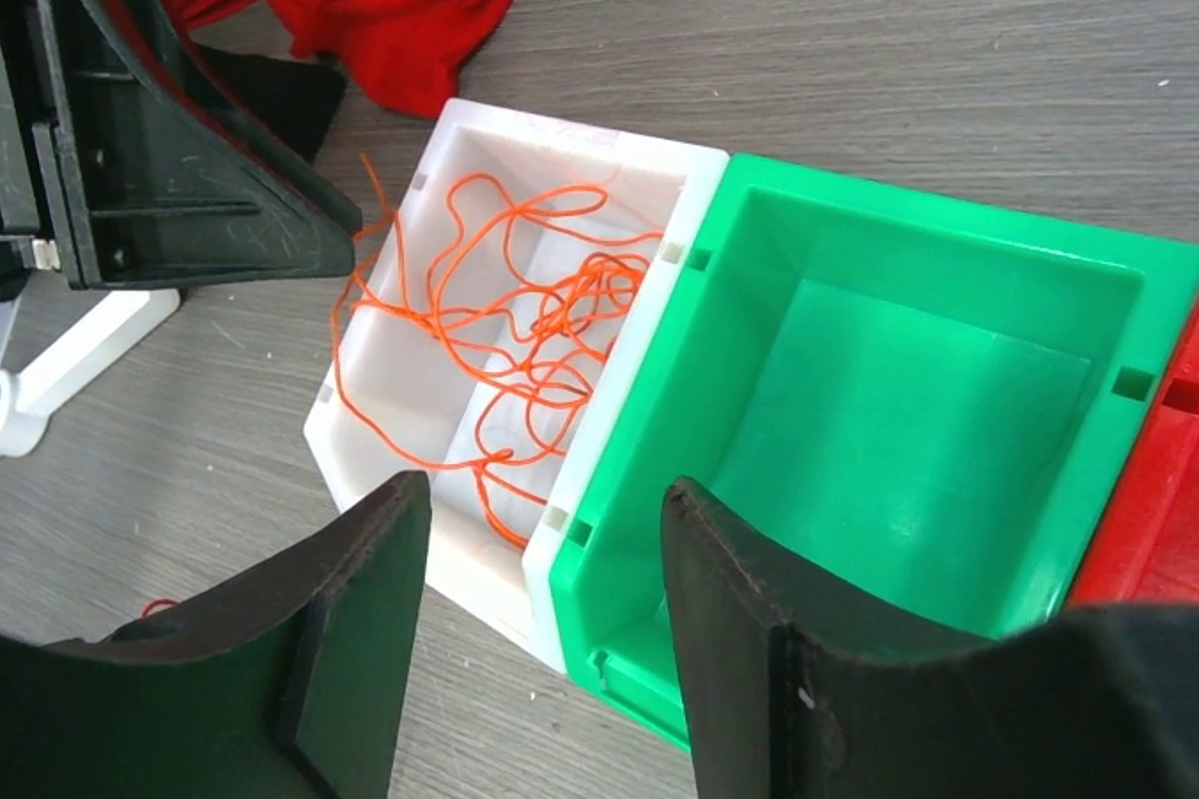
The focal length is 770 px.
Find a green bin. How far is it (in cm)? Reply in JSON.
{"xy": [911, 346], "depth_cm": 26.8}
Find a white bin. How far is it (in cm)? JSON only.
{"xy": [411, 390], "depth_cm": 32.2}
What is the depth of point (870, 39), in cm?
30.0
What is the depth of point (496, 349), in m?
0.324
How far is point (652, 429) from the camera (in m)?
0.231
